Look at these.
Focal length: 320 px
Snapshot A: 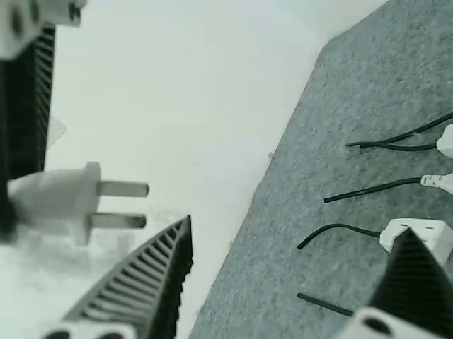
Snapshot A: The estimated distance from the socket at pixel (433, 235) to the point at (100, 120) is 0.451 m.
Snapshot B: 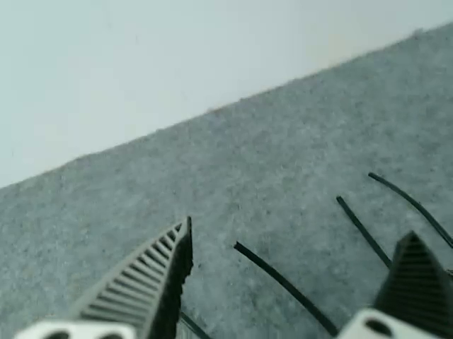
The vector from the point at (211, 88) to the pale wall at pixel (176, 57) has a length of 0.062 m.
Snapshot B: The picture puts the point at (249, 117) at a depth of 0.364 m.
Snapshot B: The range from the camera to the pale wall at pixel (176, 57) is 0.389 m.
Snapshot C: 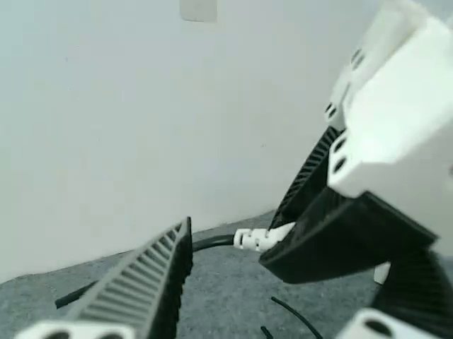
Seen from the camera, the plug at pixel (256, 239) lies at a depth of 0.140 m.
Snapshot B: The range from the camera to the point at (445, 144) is 0.285 m.
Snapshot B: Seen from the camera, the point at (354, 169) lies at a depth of 0.287 m.
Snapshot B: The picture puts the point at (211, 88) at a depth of 0.428 m.
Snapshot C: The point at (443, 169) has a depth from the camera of 0.067 m.
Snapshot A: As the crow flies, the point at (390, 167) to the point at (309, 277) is 0.142 m.
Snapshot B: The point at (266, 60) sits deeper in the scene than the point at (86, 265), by 0.146 m.
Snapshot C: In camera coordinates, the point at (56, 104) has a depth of 0.410 m.
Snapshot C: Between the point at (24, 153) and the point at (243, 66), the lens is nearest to the point at (24, 153).
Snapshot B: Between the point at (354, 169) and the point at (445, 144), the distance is 0.083 m.
